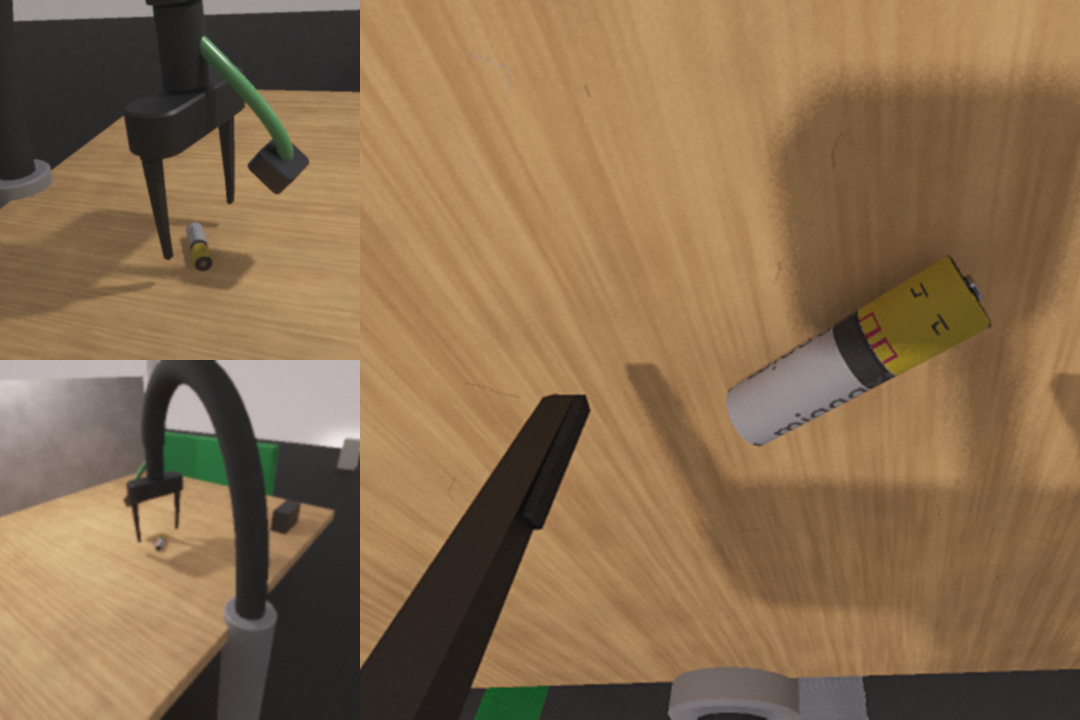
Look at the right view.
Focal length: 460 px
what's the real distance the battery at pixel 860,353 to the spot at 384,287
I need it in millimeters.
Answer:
117 millimeters
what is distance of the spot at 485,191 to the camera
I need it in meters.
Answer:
0.103 meters
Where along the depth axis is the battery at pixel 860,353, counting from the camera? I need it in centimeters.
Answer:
10.0 centimeters
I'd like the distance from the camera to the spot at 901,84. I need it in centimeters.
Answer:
8.0 centimeters
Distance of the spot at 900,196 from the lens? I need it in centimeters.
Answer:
9.3 centimeters
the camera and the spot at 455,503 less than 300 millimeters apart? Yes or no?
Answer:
yes
